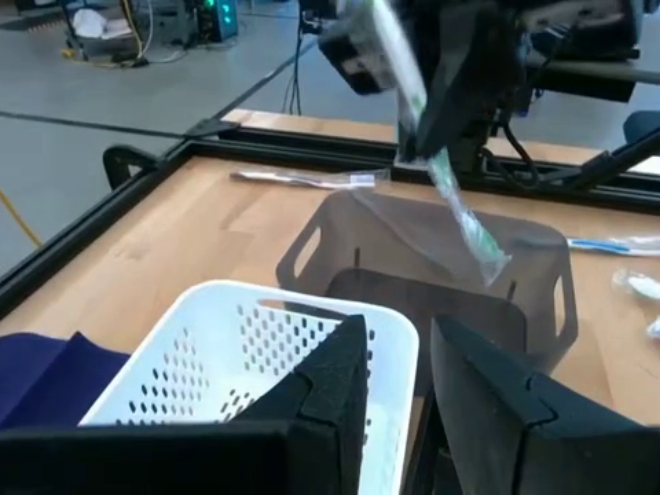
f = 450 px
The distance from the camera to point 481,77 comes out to 243 mm.
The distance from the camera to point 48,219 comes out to 2034 mm.
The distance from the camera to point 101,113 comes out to 3039 mm.
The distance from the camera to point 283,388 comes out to 69 mm.
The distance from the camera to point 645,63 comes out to 754 mm.
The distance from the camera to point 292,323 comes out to 288 mm.
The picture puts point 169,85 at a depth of 3476 mm.
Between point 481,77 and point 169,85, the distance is 3669 mm.
